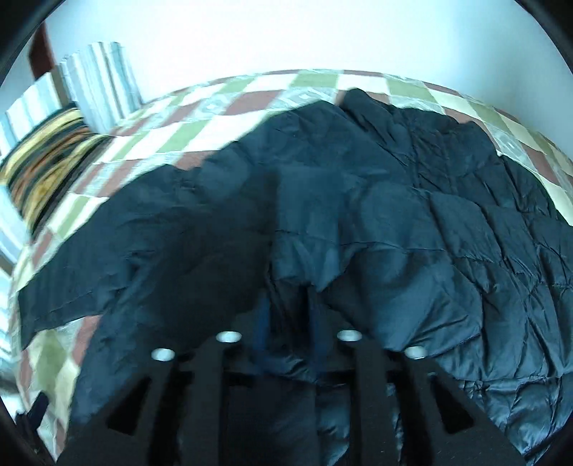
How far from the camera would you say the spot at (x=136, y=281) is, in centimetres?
It's about 12.9 centimetres away.
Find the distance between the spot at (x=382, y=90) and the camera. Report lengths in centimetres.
Somewhere near 29.4 centimetres.
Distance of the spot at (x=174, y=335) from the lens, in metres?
That's 0.104 metres.
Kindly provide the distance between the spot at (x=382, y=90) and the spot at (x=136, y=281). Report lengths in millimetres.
Around 430 millimetres.
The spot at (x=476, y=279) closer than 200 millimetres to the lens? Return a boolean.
true
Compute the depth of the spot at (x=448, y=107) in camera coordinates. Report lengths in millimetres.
Estimated at 253 millimetres.
